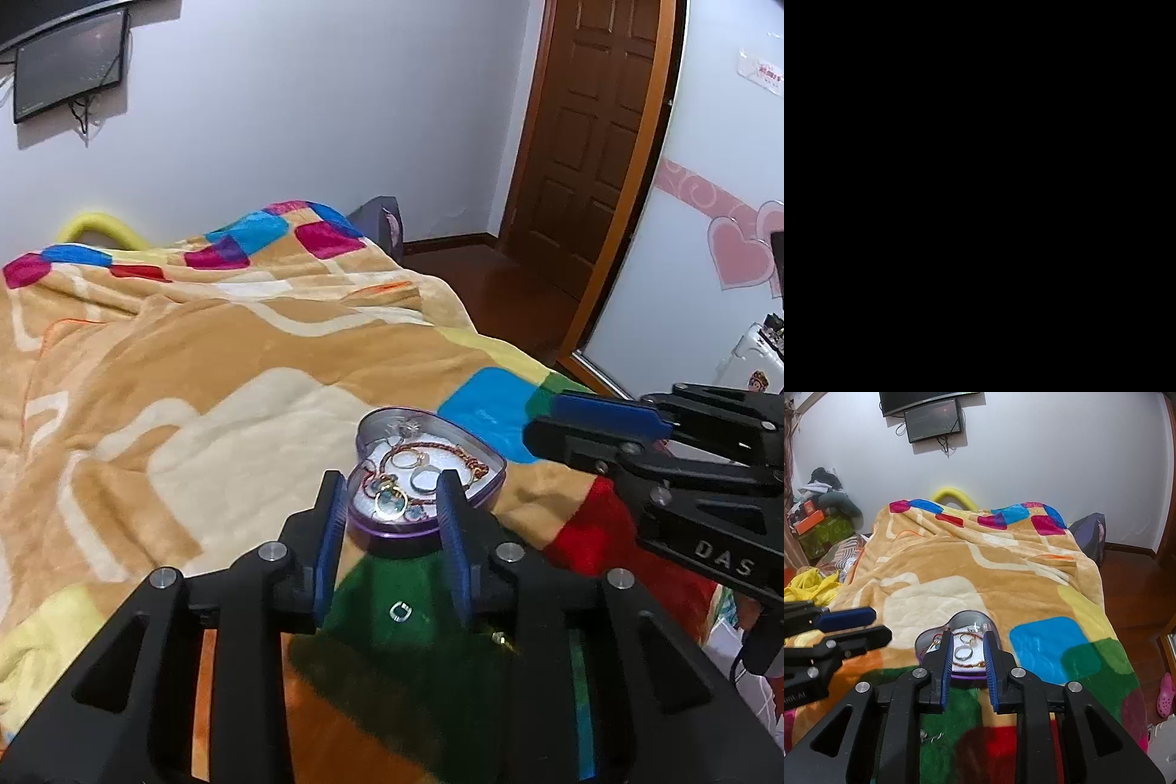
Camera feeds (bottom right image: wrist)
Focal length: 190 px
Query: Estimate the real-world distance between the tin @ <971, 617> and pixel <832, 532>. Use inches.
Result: Around 66.5 inches, point to point.
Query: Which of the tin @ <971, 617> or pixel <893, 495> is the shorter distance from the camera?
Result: The tin @ <971, 617> is in front.
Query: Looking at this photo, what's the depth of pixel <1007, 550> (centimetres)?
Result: About 41.2 centimetres from the camera.
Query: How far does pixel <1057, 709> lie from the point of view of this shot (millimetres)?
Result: 63 millimetres, roughly.
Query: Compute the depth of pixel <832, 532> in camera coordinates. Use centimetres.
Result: The depth is 120.8 centimetres.
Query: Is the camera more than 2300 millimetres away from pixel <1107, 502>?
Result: No
